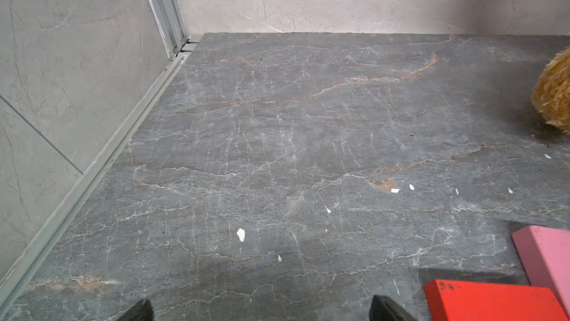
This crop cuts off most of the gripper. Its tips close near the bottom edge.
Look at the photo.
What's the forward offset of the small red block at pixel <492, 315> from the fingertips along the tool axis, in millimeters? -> About 17 millimeters.
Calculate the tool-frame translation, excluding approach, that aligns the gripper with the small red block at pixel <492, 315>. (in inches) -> Right: 4.9 inches and down: 0.9 inches.
